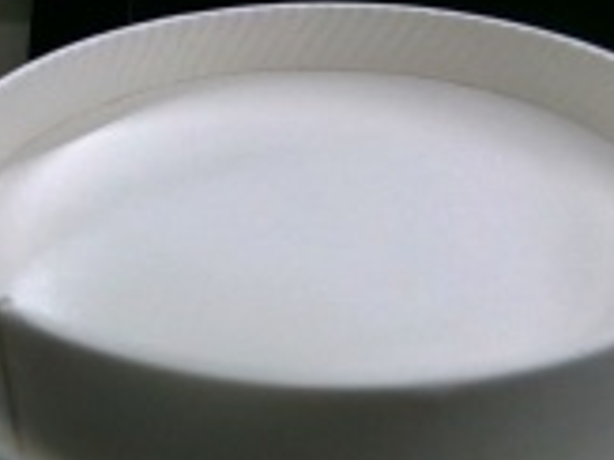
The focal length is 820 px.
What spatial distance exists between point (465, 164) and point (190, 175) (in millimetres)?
29

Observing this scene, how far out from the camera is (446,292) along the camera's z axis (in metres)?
0.072

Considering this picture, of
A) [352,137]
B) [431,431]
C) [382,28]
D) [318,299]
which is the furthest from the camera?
[382,28]

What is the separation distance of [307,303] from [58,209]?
0.028 m

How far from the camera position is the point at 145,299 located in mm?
70

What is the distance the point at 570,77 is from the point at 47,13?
4.751 feet

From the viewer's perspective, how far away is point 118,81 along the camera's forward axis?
99 mm

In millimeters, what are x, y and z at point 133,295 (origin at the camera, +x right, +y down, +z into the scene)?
(-15, 6, 70)

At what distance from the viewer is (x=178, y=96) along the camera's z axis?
103 mm

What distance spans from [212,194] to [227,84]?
0.094 ft

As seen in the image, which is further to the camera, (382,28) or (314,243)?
(382,28)

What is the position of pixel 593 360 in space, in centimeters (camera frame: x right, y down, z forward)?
(1.7, 0.8, 5.2)

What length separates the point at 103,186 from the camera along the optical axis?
0.084 m

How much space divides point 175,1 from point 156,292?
1.553 meters

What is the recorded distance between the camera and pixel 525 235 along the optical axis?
0.079m

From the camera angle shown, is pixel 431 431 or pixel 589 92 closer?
pixel 431 431

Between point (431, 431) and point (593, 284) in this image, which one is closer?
point (431, 431)

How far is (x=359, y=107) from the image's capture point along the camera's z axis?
0.100 meters

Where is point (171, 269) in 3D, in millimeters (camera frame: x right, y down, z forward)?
(-12, 4, 74)

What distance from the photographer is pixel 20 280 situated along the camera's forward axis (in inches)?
2.77

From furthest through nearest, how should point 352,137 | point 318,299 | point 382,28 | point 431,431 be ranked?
point 382,28 > point 352,137 > point 318,299 > point 431,431

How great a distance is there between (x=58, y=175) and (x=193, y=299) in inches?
1.00

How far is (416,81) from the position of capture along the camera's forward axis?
4.39 inches
